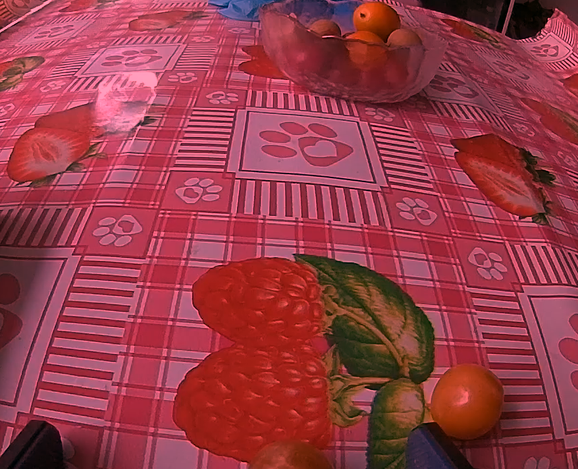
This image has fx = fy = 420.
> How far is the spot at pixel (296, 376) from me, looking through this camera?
About 12.2 centimeters from the camera.
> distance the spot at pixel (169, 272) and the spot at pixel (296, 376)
Best guess: 5.9 centimeters.
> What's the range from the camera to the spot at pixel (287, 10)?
Its depth is about 27.7 centimeters.
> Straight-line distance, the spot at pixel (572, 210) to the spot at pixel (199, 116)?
Roughly 23.1 centimeters.
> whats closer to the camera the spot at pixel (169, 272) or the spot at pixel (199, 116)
Going with the spot at pixel (169, 272).
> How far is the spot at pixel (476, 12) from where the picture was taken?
146.9 centimeters.
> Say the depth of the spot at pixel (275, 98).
25.3 centimeters, roughly.
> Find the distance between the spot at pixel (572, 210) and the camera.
Somewhere near 21.7 centimeters.
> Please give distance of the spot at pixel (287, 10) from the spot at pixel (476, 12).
approx 164.8 centimeters
